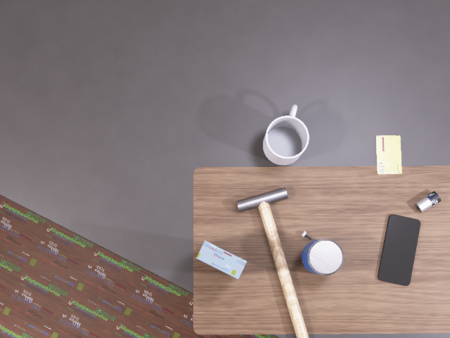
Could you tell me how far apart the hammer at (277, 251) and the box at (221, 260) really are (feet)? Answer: 0.6 feet
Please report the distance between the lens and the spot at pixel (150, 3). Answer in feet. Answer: 5.2 feet
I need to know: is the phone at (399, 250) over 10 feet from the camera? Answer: no
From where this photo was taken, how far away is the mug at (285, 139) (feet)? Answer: 5.1 feet
